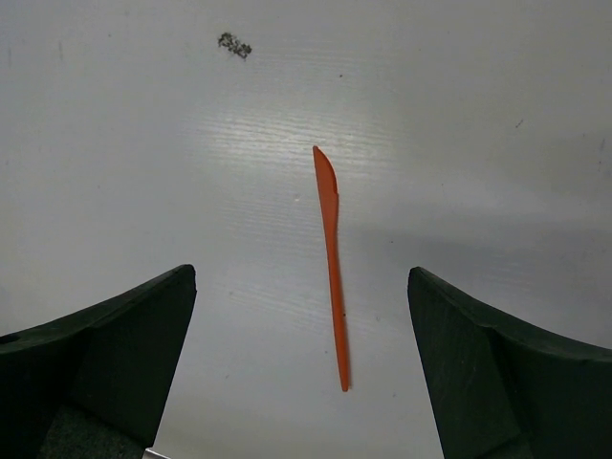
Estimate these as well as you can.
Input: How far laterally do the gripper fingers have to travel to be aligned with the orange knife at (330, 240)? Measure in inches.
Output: right 0.7 inches
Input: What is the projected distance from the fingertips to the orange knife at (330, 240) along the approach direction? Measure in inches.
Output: ~3.5 inches
